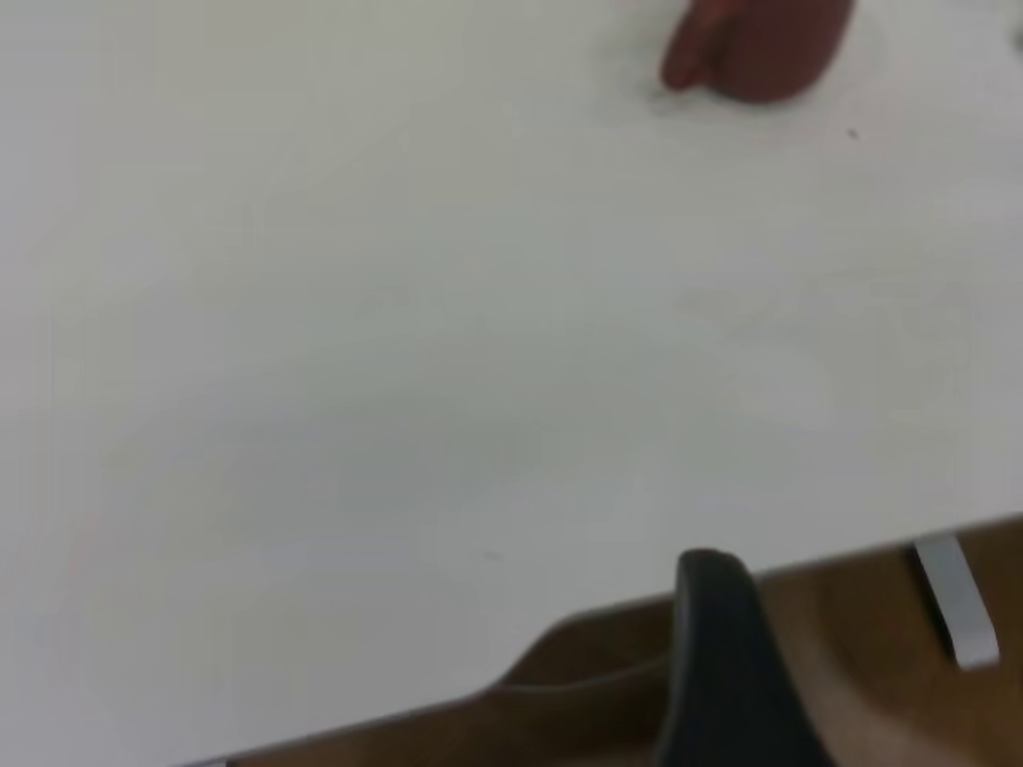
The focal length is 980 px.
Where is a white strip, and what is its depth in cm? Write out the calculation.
Location: (953, 601)
Edges: (938, 608), (979, 593)
Size in the image = √((979 - 938)² + (608 - 593)²) = 44 px
Physical size ≈ 5.7 cm
Distance from the camera = focal length × physical size / size in the image = 980 × 5.7 / 44 = 127.0 cm
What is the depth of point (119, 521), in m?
0.47
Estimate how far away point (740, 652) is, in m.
0.10
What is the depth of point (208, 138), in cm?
56.5
